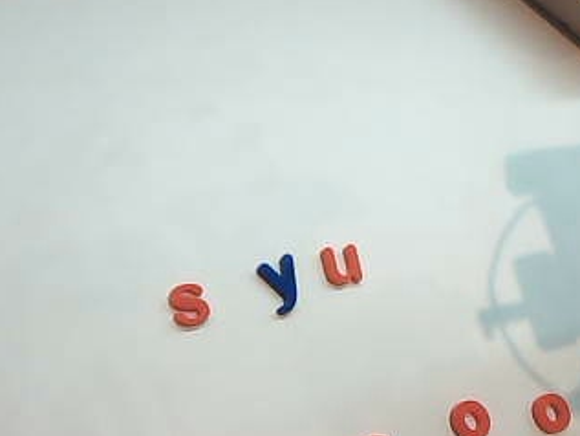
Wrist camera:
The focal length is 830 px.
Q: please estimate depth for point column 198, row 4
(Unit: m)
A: 0.547
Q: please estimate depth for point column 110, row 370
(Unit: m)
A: 0.444
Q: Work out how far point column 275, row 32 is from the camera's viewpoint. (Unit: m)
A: 0.554
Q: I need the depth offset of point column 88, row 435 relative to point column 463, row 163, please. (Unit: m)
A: -0.124
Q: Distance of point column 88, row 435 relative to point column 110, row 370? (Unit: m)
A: 0.034
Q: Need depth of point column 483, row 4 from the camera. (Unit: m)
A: 0.612
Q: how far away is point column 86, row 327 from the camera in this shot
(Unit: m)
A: 0.451
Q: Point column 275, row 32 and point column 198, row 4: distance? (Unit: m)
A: 0.050
